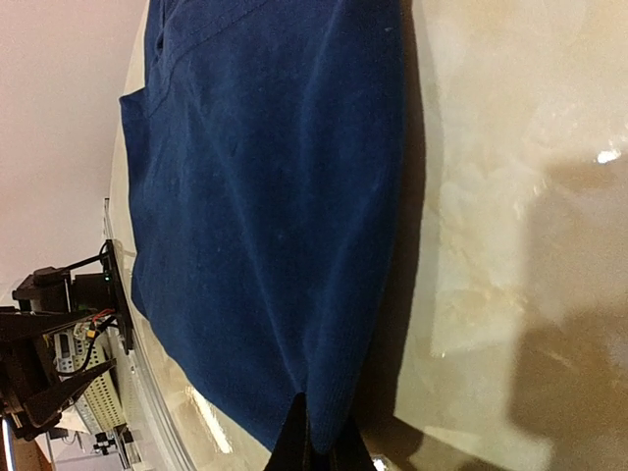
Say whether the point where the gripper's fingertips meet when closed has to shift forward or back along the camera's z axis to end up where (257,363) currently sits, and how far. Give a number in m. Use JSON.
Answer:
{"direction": "forward", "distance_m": 0.028}

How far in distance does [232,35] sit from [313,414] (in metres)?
0.143

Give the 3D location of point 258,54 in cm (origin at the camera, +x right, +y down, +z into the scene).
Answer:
(-2.1, -6.6, 11.0)

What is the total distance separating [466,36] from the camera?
6.1 cm

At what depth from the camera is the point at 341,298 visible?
0.081 m

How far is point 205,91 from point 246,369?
0.402 ft

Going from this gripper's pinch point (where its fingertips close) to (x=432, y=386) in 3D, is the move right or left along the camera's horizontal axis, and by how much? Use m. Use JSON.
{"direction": "right", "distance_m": 0.027}

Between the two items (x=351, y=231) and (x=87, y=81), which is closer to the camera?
(x=351, y=231)

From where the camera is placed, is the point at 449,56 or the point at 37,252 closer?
the point at 449,56

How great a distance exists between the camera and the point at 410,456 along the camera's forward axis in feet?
0.247

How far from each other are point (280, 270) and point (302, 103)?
51 millimetres

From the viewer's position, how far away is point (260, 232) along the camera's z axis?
4.28 inches

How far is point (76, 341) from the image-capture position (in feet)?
1.909

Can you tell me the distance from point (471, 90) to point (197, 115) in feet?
0.417

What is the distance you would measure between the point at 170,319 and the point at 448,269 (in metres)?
0.165

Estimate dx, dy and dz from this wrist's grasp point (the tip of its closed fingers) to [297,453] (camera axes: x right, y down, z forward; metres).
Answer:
(-0.005, -0.005, -0.032)

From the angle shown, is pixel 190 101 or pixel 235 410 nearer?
pixel 235 410

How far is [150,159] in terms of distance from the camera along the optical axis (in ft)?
0.739

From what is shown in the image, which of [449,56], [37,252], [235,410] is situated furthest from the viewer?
[37,252]

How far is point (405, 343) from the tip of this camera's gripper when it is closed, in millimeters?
36

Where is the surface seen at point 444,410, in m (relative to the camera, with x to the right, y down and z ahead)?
(0.031, 0.042, 0.069)

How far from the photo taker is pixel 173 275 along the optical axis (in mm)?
177

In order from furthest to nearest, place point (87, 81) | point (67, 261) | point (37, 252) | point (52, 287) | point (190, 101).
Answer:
point (67, 261) > point (37, 252) > point (87, 81) > point (52, 287) > point (190, 101)

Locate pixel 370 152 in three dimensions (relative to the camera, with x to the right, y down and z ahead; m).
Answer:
(0.013, -0.020, 0.078)

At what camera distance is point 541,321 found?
0.175 feet

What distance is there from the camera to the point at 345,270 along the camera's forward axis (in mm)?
81

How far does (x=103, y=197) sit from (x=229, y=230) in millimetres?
575
